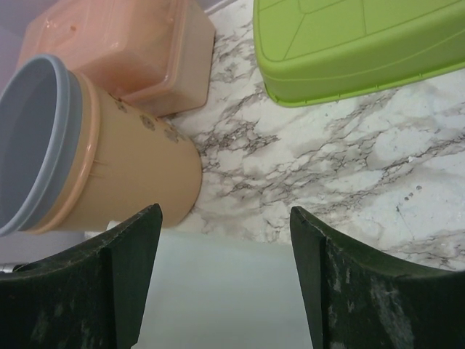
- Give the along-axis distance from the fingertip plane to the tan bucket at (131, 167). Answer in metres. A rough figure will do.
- about 0.18 metres
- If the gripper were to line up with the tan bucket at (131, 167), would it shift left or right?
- left
